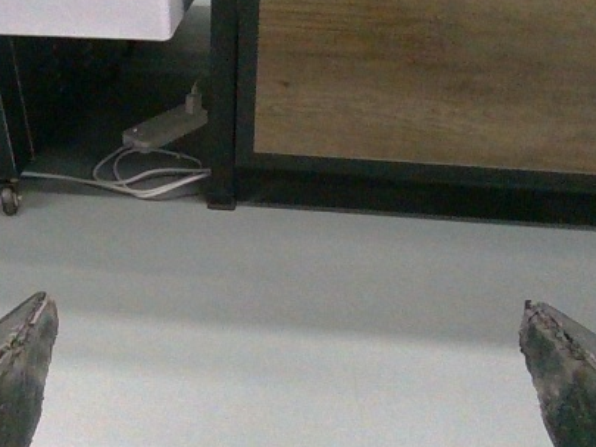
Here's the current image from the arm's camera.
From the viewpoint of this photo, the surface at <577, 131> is 997 millimeters away.
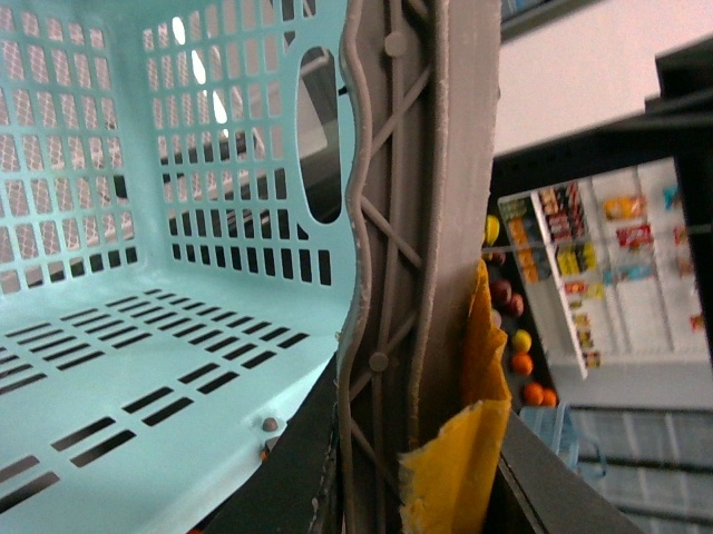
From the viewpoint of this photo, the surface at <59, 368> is 242 millimeters away.
